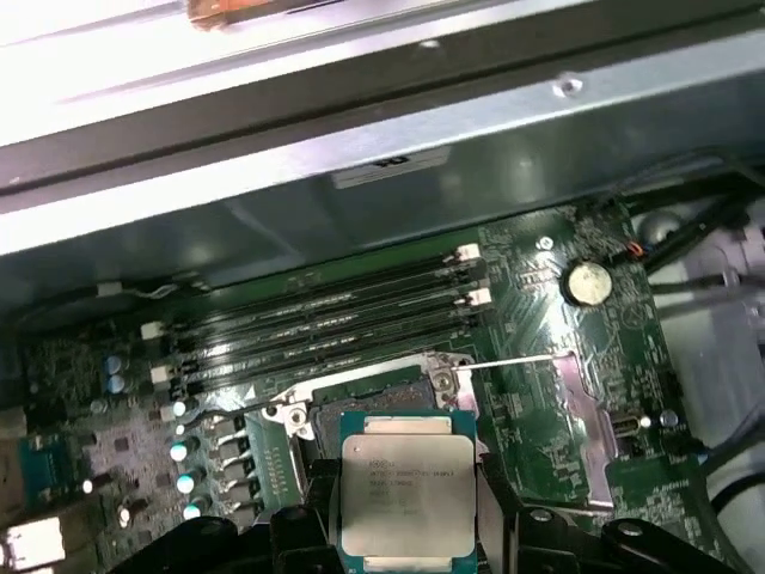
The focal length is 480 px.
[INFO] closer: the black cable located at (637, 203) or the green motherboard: green motherboard
